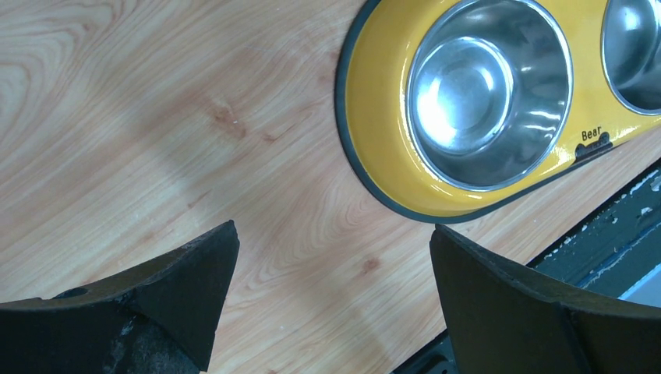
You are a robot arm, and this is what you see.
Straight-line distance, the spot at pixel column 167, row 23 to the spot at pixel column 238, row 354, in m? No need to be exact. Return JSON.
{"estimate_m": 0.26}
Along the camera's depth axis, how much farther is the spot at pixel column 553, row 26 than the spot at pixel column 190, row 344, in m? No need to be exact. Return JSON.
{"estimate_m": 0.14}
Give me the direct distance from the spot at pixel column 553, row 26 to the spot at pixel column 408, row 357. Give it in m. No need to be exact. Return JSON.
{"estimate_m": 0.31}
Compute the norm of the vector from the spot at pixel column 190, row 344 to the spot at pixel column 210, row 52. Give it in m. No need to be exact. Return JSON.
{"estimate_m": 0.19}
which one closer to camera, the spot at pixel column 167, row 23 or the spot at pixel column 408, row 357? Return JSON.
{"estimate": "spot at pixel column 167, row 23"}
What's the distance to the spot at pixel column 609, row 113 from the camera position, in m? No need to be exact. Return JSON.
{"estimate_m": 0.27}
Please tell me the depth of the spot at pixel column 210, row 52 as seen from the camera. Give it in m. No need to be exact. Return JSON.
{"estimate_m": 0.23}
